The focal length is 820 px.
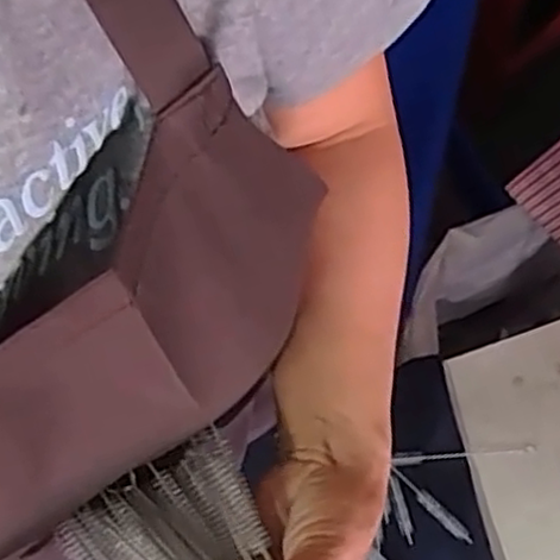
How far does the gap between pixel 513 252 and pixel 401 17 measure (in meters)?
0.596

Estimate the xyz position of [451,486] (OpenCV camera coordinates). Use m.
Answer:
(0.136, 0.165, 0.633)

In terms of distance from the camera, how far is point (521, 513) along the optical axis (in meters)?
0.626

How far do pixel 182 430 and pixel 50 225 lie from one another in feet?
0.340

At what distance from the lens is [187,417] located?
0.991 ft

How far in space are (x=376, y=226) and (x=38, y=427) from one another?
0.688 feet

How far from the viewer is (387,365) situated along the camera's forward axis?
40.7 centimetres

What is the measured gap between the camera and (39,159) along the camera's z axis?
0.219m

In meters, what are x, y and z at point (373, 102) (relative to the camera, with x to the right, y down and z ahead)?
(0.046, -0.084, 0.408)

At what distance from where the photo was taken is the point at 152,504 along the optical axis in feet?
1.219

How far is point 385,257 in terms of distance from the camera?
407 mm

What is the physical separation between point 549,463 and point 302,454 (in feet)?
1.088

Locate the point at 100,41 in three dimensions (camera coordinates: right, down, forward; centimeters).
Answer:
(-4.7, -6.2, 22.8)

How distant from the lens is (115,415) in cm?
27.3

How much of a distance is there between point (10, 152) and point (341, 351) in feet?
0.719

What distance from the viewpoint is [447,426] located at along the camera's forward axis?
654 millimetres

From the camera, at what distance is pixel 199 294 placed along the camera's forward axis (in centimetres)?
27.5
